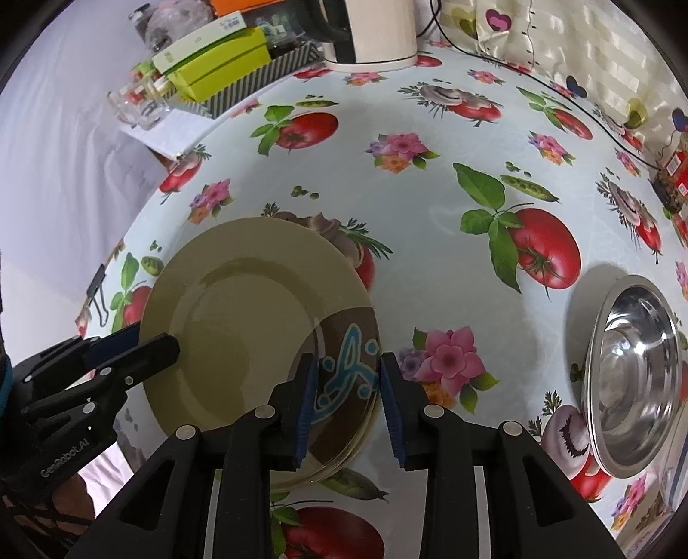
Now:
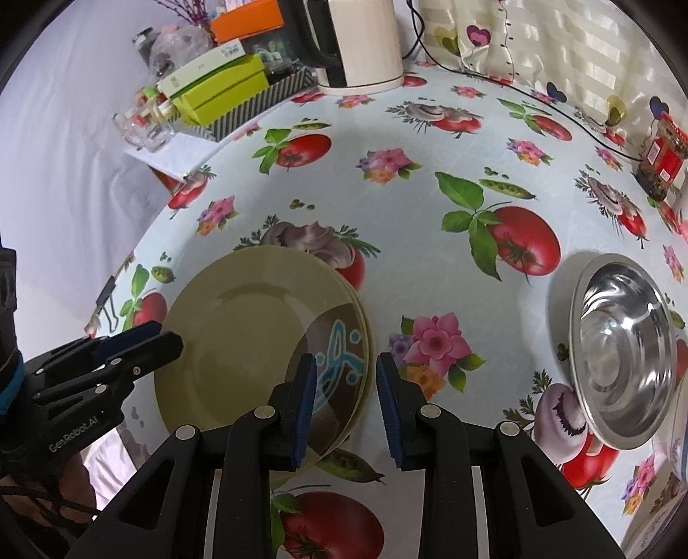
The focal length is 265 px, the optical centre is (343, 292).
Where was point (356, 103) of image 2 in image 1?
[366, 81]
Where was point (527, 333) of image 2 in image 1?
[542, 351]
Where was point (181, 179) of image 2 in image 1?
[174, 158]
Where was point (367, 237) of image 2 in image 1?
[377, 234]
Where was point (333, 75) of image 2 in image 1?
[342, 50]
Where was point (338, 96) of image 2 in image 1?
[346, 72]
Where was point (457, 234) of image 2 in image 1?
[476, 236]
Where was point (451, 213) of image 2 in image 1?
[471, 211]
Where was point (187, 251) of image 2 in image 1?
[179, 240]
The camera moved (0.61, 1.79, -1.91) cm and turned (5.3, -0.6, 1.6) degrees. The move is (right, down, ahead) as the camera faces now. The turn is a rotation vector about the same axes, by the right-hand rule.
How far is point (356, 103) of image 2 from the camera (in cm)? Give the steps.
In image 1: (366, 81)
Lens distortion: too large to triangulate
Estimated depth ≈ 30.2 cm
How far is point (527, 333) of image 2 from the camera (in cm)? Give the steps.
In image 1: (542, 351)
Lens distortion: too large to triangulate
Estimated depth ≈ 14.1 cm
